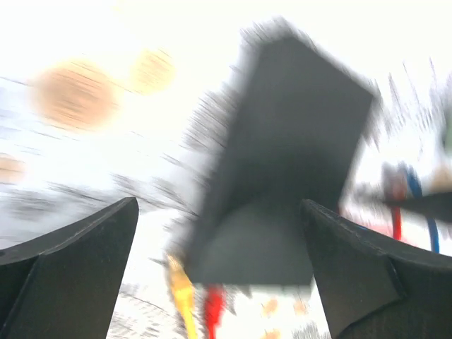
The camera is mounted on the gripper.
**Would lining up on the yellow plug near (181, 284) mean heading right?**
no

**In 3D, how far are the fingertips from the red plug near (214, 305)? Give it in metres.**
about 0.107 m

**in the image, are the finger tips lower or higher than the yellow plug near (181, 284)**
higher

